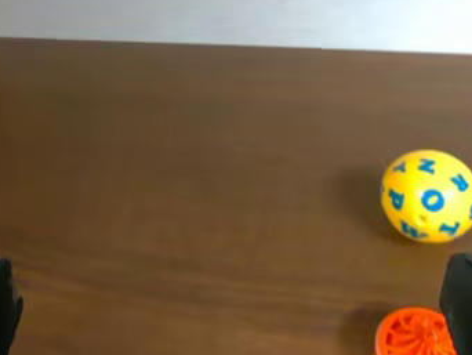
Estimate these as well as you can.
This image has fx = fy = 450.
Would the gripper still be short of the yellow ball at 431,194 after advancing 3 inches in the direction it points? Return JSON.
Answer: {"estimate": true}
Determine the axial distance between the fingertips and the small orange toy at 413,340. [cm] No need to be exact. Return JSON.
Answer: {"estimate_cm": 9}
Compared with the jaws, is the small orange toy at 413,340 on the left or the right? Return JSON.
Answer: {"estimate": "right"}
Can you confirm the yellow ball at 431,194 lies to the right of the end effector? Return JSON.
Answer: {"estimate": true}
